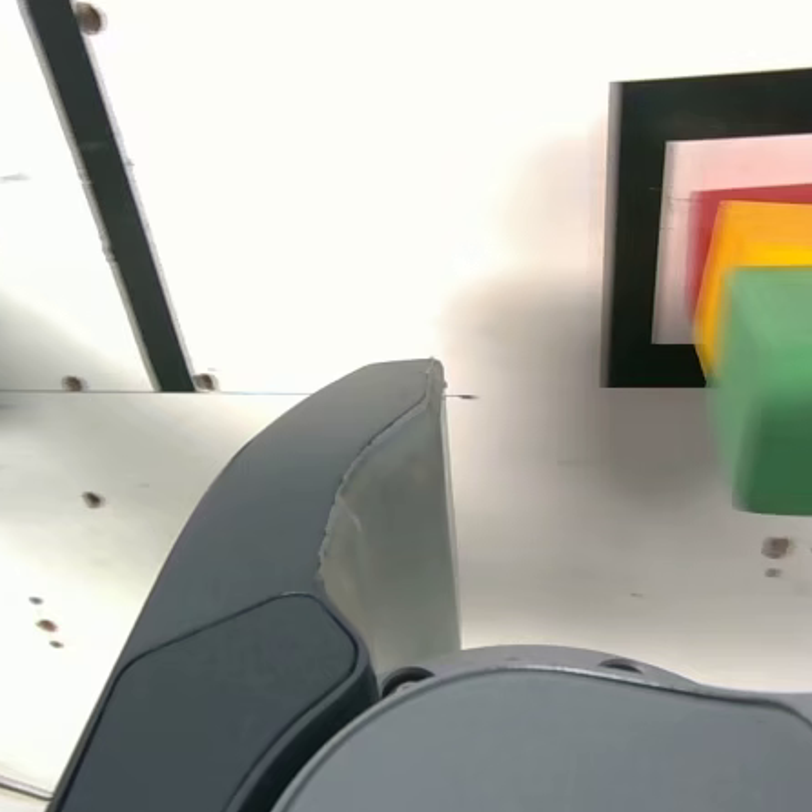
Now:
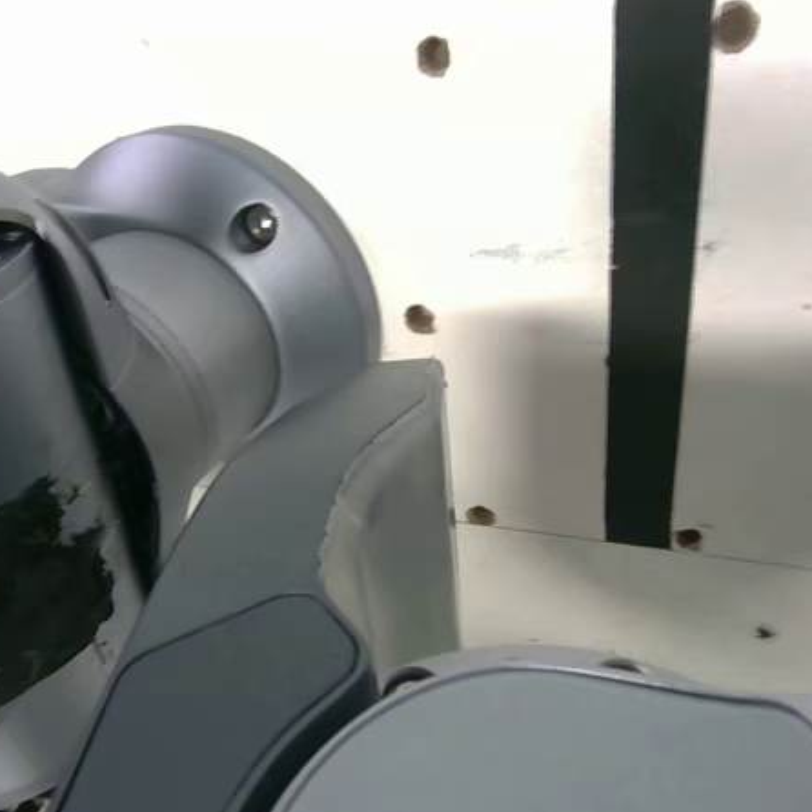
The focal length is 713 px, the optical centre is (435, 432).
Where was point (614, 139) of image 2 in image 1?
[54, 93]
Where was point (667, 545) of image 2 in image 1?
[193, 388]
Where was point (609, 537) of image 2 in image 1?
[160, 388]
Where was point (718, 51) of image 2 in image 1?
[85, 33]
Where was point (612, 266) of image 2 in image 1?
[89, 181]
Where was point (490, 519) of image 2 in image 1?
[79, 386]
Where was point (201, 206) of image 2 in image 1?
out of view
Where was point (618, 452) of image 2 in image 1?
[140, 319]
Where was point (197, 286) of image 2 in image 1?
out of view
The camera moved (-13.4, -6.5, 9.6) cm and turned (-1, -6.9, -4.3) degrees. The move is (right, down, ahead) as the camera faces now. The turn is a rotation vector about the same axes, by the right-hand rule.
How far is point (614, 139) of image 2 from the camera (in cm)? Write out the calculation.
Same point in image 1: (54, 93)
Lens distortion: small
Corrected for the turn = (54, 93) rotated by (1, 6.9, 4.3) degrees = (181, 72)
Shift in x = 181 - 614 = -433 px
Pixels from centre = 181 - 435 = -254 px
Depth = (focal length × move right - pixels from centre × move ahead) / shift = (713 × (-13.4) - (-254) × 9.6) / (-433) = (-9554.2 - (-2438.4)) / (-433) = -7115.8 / (-433) = 16.4 cm
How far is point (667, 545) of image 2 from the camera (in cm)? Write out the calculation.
Same point in image 1: (193, 388)
Lens distortion: small
Corrected for the turn = (193, 388) rotated by (1, 6.9, 4.3) degrees = (289, 363)
Shift in x = 289 - 667 = -378 px
Pixels from centre = 289 - 435 = -146 px
Depth = (focal length × move right - pixels from centre × move ahead) / shift = (713 × (-13.4) - (-146) × 9.6) / (-378) = (-9554.2 - (-1401.6)) / (-378) = -8152.6 / (-378) = 21.6 cm
